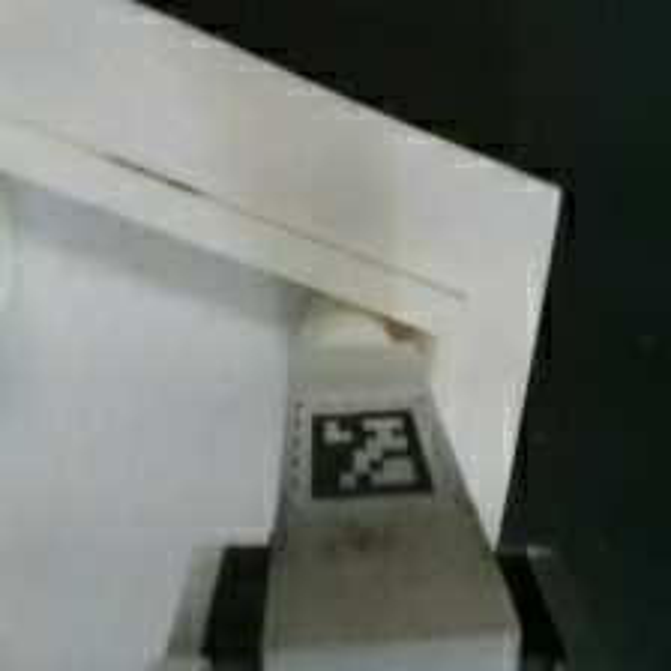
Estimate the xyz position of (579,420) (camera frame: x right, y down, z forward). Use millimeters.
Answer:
(82, 18, 164)

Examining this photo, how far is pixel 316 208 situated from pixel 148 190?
41mm

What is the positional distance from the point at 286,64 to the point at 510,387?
82 millimetres

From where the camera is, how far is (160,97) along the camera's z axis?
0.112 m

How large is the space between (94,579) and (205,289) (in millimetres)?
67

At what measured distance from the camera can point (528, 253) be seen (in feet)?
0.406

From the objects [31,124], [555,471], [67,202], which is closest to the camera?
[31,124]

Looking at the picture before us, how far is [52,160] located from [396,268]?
84 millimetres

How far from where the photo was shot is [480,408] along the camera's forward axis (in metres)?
0.129

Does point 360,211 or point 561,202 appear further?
point 561,202

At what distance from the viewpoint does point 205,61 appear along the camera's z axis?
111 mm

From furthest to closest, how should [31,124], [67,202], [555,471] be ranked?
1. [555,471]
2. [67,202]
3. [31,124]

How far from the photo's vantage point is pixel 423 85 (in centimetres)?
14.3

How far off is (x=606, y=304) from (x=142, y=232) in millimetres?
149

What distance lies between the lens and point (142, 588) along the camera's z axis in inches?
6.22

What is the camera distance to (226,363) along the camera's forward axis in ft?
0.488

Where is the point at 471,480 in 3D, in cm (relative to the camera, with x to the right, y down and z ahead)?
(3.7, 2.4, 13.2)

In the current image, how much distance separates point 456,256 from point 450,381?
19 mm

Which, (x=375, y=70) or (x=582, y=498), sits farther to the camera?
(x=582, y=498)

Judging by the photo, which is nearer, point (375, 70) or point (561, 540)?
point (375, 70)

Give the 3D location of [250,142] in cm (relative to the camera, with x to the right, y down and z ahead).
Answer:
(-2.2, -2.6, 11.5)

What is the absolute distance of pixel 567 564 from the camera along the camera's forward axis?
0.172 metres

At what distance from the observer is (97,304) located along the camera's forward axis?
14.3cm
